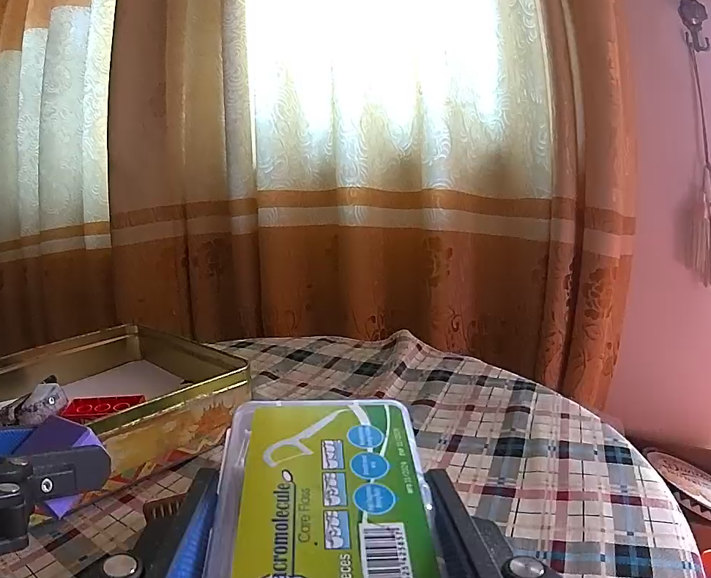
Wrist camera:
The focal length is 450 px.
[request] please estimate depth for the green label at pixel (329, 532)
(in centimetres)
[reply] 8.3 centimetres.
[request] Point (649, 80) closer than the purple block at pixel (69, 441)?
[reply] No.
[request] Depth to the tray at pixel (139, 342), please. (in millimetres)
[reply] 425 millimetres.
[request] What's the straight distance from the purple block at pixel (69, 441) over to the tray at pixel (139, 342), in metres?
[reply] 0.298 metres.
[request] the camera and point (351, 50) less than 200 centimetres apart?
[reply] Yes.
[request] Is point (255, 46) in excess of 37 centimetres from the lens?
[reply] Yes.
